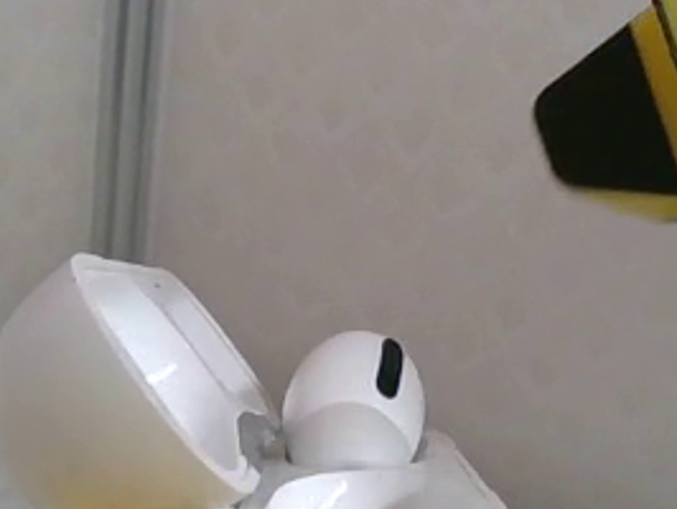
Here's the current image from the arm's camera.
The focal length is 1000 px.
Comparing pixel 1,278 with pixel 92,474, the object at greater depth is pixel 1,278.
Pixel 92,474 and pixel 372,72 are 69 centimeters apart.
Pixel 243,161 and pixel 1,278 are 21 centimeters apart.
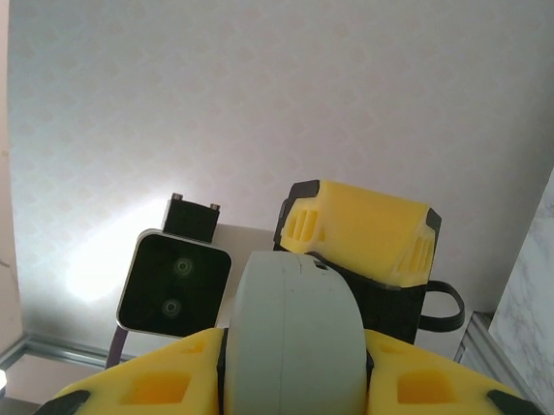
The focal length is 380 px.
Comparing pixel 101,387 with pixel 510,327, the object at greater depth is pixel 510,327.
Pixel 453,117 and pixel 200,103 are 44 centimeters apart.
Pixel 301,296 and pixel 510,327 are 68 centimeters apart.
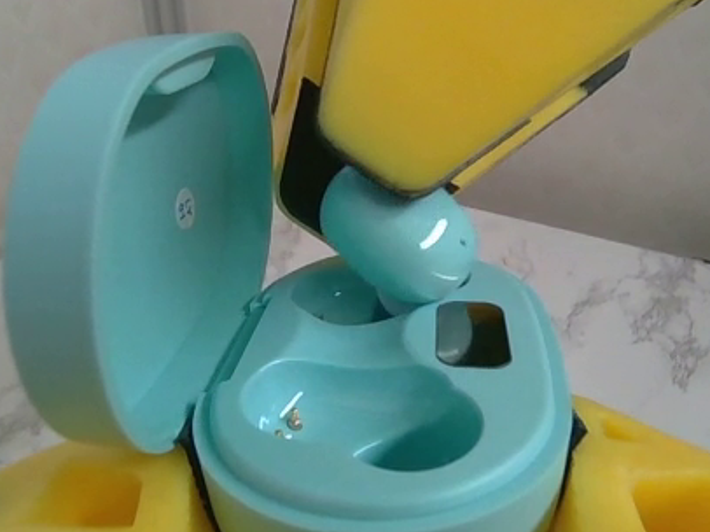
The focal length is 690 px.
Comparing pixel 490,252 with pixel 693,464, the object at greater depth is pixel 490,252.
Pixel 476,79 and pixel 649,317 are 59 centimeters apart.
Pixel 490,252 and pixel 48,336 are 63 centimeters apart.
